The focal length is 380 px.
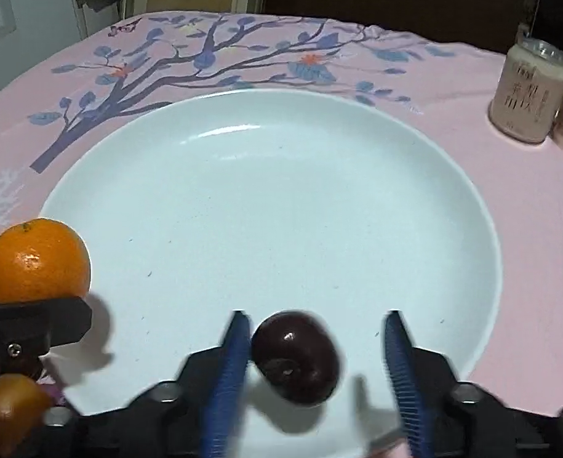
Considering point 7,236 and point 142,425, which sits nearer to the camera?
point 142,425

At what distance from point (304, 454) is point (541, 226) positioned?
0.735 ft

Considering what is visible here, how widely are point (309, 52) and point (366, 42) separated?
81 millimetres

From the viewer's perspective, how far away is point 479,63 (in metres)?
0.413

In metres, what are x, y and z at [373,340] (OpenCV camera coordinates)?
(0.043, 0.053, 0.171)

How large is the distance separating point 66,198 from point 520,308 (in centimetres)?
27.6

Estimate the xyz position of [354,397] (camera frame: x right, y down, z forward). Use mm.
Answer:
(30, 72, 148)

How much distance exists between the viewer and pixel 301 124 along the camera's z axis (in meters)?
0.273

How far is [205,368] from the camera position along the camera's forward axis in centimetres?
9.1

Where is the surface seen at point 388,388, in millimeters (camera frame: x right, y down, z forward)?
(45, 69, 149)

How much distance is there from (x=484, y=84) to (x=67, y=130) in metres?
0.455

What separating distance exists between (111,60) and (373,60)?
0.335 meters

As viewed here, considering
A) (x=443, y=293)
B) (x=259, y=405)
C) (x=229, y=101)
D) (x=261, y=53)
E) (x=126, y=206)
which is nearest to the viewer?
(x=259, y=405)

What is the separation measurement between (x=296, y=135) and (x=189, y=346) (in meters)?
0.169

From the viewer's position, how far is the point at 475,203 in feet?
0.646

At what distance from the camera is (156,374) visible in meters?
0.159

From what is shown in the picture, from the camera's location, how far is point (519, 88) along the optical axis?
27.2 cm

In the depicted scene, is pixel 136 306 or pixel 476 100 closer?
pixel 136 306

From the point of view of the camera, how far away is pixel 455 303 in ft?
0.558

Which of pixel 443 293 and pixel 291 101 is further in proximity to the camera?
pixel 291 101

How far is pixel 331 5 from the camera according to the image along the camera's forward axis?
1.076 meters

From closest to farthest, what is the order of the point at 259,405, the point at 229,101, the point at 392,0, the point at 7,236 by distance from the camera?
the point at 7,236 < the point at 259,405 < the point at 229,101 < the point at 392,0

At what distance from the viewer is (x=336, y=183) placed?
24.7 centimetres
